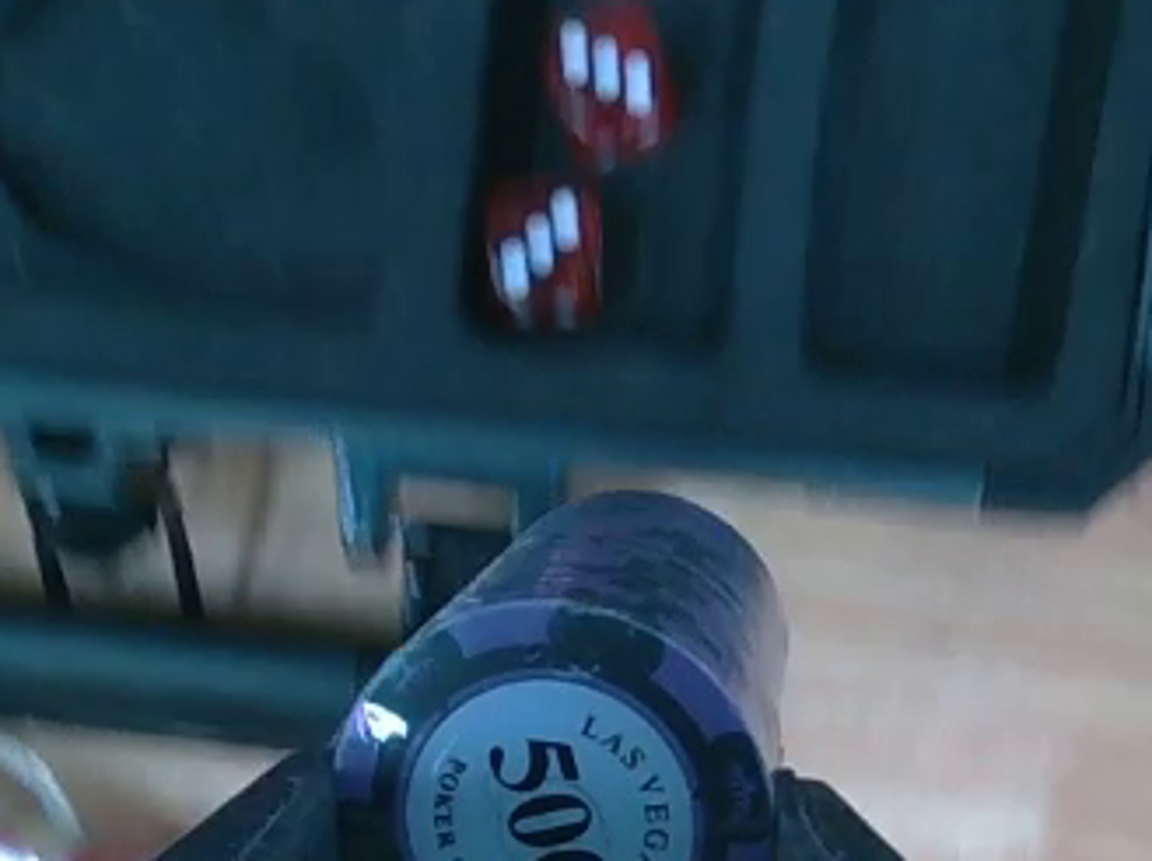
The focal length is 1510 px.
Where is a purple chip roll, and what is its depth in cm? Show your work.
Location: (551, 754)
Edges: (339, 739), (772, 770)
Apparent size = √((772 − 339)² + (770 − 739)²) = 434 px
True size ≈ 3.8 cm
Distance = focal length × true size / apparent size = 1510 × 3.8 / 434 = 13.2 cm
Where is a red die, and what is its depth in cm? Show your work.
Location: (604, 43)
Edges: (588, 5), (630, 157)
Apparent size = √((630 − 588)² + (157 − 5)²) = 158 px
True size ≈ 2.4 cm
Distance = focal length × true size / apparent size = 1510 × 2.4 / 158 = 22.9 cm
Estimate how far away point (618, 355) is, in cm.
22.9
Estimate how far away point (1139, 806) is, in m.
0.28
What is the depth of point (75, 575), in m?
0.28
